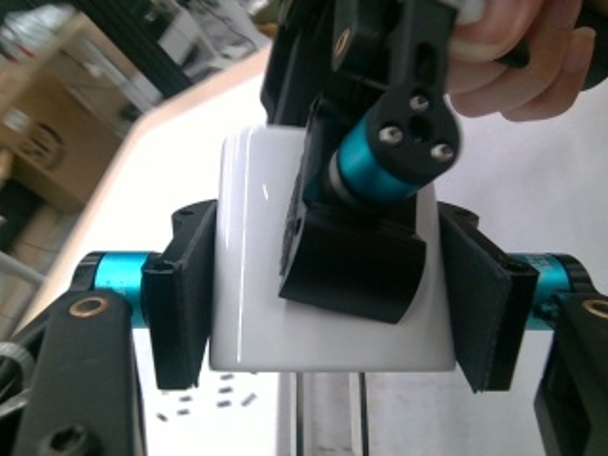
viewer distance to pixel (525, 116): 5.6 in
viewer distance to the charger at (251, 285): 3.3 in
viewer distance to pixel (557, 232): 7.4 in
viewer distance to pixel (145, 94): 111.7 in
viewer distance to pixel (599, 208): 7.3 in
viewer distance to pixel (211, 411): 7.5 in
